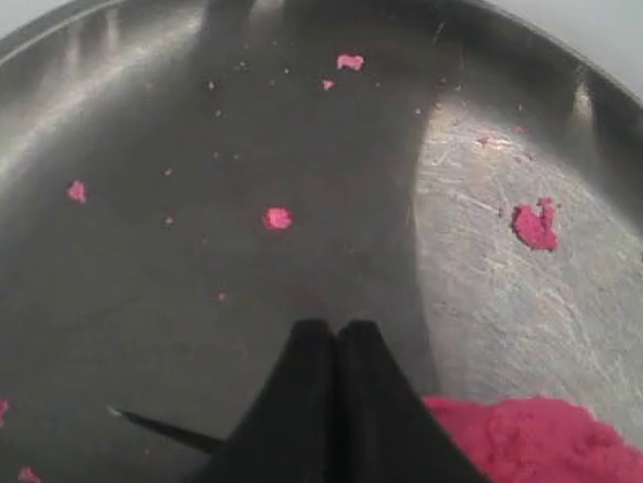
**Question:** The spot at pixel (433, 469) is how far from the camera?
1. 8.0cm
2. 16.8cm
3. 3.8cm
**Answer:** 1

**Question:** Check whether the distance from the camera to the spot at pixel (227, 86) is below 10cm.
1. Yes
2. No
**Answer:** 2

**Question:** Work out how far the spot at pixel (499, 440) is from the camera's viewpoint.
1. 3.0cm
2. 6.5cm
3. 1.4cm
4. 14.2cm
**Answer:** 4

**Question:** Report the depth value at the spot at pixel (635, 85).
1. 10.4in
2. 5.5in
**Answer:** 1

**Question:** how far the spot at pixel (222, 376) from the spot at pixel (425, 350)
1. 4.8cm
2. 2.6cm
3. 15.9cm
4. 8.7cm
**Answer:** 1

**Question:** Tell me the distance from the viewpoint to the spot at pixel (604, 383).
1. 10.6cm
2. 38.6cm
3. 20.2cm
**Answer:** 3

